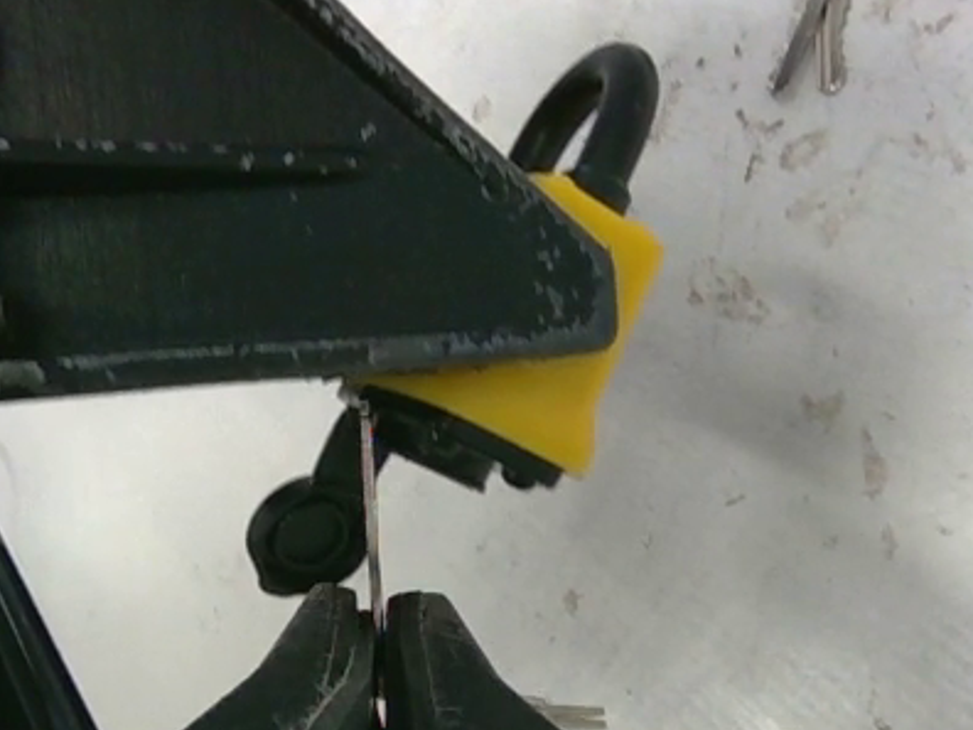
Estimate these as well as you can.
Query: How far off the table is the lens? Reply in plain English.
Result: The camera is at 19.5 centimeters.
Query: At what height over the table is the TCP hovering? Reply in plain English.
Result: The drop is 9.2 centimeters.
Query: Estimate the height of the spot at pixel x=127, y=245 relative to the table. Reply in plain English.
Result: It's 14.1 centimeters up.
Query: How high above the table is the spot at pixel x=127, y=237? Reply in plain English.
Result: Its height is 14.2 centimeters.
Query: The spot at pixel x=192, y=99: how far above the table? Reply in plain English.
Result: Its height is 13.9 centimeters.
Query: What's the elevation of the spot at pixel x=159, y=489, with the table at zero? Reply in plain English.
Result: Its height is 0.0 centimeters.
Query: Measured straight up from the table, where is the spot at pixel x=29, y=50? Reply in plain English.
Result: It's 15.5 centimeters up.
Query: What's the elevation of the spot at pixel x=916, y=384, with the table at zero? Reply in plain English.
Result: It's 0.0 centimeters up.
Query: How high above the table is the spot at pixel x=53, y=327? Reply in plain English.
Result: It's 14.6 centimeters up.
